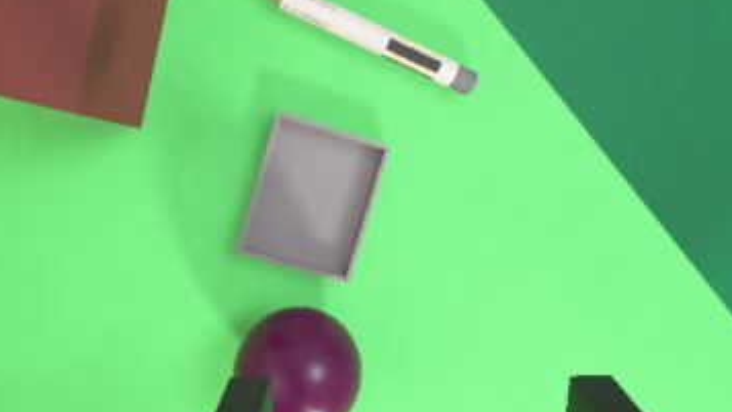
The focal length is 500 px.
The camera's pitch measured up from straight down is 12 deg.
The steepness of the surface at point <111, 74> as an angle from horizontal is 90 deg.
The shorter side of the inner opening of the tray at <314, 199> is 60 mm.
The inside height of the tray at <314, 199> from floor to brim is 9 mm.
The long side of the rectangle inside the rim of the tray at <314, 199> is 75 mm.
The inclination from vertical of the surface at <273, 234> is 90 deg.
